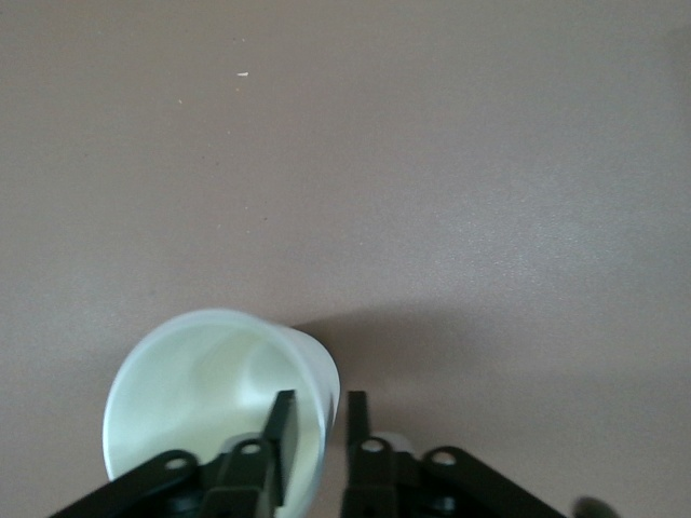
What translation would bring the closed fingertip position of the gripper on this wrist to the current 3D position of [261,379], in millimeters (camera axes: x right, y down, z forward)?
(-30, -3, 34)

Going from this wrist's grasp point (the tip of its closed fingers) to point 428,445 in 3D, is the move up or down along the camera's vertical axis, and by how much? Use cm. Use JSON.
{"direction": "down", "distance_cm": 2.8}

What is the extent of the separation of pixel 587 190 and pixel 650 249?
0.126ft

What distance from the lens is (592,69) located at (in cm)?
20.1

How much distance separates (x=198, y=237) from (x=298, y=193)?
60 millimetres

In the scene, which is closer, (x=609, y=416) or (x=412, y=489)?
(x=412, y=489)

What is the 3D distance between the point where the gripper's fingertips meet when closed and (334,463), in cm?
5.7

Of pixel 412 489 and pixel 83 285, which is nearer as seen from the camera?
pixel 412 489

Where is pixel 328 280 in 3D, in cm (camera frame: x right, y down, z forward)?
(-1.0, 1.0, 21.3)

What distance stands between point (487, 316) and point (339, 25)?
171 millimetres

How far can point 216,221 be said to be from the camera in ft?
0.739

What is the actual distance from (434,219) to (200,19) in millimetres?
176

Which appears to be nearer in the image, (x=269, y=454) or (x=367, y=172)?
(x=269, y=454)

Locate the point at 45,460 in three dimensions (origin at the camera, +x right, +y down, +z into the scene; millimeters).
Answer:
(-168, 111, 230)

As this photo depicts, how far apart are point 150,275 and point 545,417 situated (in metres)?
0.213

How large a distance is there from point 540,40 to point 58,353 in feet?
1.007

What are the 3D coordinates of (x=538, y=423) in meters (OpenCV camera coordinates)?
(0.088, 0.075, 0.192)

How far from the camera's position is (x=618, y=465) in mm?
185

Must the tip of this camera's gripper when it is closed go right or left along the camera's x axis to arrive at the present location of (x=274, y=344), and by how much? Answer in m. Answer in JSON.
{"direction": "left", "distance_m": 0.024}

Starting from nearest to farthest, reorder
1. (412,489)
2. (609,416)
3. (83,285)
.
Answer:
(412,489) < (609,416) < (83,285)

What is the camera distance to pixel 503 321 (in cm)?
19.8

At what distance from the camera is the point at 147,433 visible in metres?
0.148

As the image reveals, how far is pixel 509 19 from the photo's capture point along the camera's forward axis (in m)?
0.209

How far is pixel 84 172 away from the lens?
0.241 m

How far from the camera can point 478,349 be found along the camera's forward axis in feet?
0.651

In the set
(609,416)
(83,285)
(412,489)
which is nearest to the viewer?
(412,489)

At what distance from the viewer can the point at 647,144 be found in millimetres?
194
